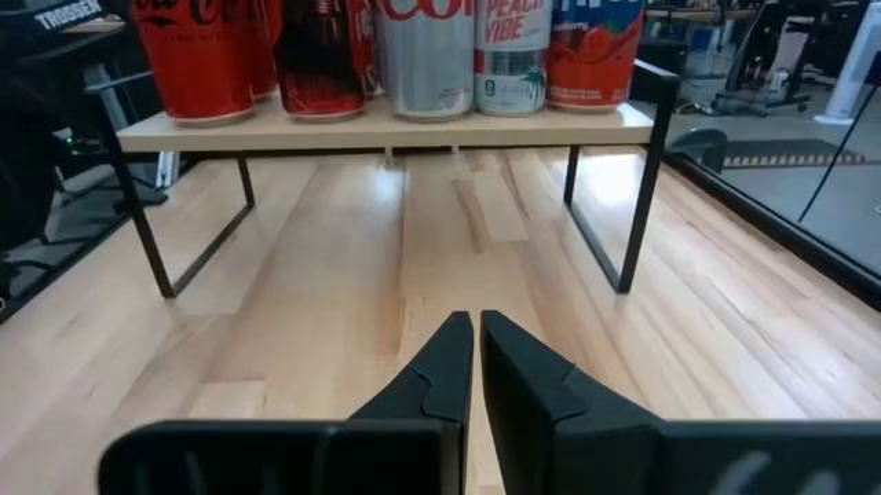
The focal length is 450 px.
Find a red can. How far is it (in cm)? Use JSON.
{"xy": [190, 29], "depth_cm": 30.4}
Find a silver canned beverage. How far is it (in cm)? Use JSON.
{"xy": [427, 26], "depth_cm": 29.9}
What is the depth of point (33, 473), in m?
0.252
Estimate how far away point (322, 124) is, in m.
0.340
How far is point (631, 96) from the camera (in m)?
0.354
